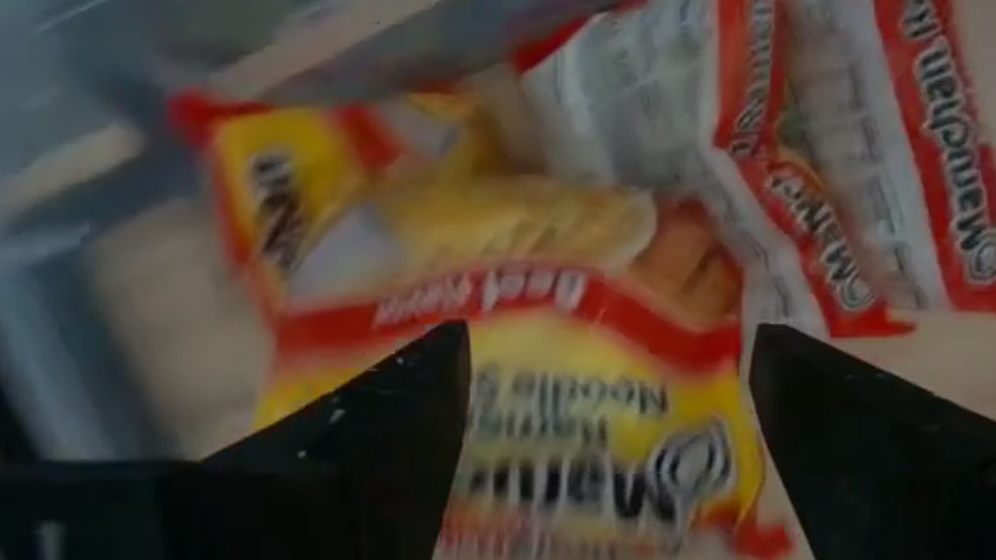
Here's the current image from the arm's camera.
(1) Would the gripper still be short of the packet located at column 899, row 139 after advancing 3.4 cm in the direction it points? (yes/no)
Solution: Yes.
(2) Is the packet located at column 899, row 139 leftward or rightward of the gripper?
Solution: Right.
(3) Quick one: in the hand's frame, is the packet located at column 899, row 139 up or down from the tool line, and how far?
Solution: Up: 2.7 cm.
